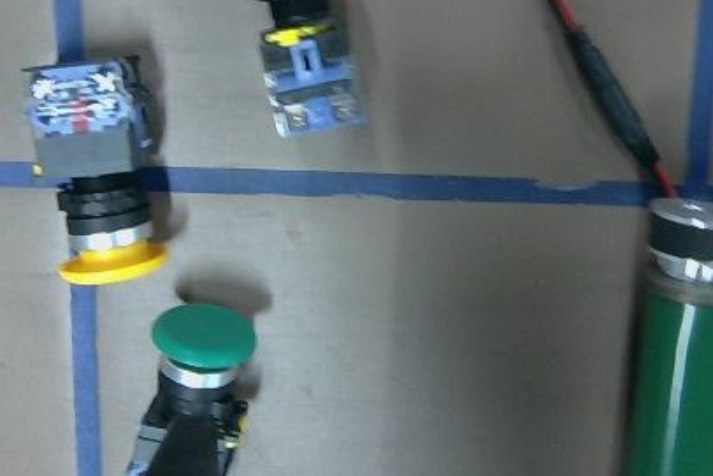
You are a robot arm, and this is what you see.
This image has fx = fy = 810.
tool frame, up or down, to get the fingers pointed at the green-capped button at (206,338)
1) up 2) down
2)
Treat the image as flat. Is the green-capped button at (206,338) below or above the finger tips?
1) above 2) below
1)
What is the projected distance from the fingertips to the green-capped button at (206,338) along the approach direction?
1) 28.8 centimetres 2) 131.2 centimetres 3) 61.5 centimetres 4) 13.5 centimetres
4)
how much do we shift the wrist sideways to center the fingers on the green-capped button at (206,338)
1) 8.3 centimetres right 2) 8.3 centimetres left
2)
